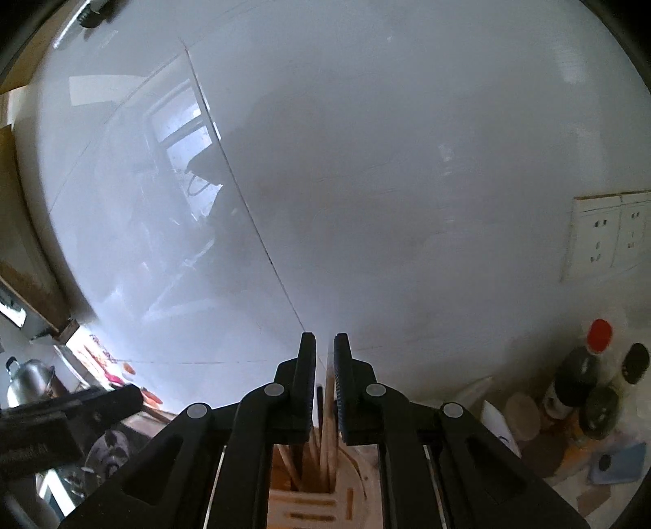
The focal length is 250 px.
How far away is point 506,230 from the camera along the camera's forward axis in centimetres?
14.1

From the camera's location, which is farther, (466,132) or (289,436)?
(466,132)

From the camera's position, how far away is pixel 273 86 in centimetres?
12.1

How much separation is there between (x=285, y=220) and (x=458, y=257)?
123mm

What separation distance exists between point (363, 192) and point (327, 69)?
83 mm

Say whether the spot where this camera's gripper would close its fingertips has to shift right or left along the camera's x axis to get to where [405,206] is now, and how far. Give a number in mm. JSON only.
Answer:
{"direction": "right", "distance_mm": 50}

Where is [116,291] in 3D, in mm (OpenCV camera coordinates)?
(-271, 23, 239)

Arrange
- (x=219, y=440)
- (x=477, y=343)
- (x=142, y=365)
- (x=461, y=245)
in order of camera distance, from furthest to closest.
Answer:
(x=142, y=365), (x=477, y=343), (x=461, y=245), (x=219, y=440)

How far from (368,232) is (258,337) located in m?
0.143

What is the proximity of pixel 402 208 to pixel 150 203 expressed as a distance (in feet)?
0.674

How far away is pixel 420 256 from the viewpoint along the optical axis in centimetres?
16.2

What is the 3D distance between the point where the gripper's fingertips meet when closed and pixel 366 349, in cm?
9.5

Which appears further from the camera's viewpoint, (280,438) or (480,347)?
(480,347)

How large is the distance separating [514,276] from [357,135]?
0.517 feet

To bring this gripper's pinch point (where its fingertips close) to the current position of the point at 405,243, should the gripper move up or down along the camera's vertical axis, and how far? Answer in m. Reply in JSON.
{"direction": "up", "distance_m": 0.056}

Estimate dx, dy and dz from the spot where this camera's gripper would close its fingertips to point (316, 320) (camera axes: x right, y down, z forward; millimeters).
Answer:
(-7, 3, 75)

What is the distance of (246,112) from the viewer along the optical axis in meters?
0.131

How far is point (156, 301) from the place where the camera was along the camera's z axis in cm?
23.3

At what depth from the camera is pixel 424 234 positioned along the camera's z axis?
0.154 metres

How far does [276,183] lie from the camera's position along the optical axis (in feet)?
0.503

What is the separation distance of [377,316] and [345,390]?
0.386ft

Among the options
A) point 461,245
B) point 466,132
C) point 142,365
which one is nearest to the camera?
point 466,132

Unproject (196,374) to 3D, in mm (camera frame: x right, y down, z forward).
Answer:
(-174, 137, 288)

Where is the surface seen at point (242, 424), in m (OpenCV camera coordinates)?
(-0.023, 0.043, 0.059)

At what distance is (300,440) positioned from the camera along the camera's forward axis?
6.5 centimetres

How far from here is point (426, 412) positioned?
68mm
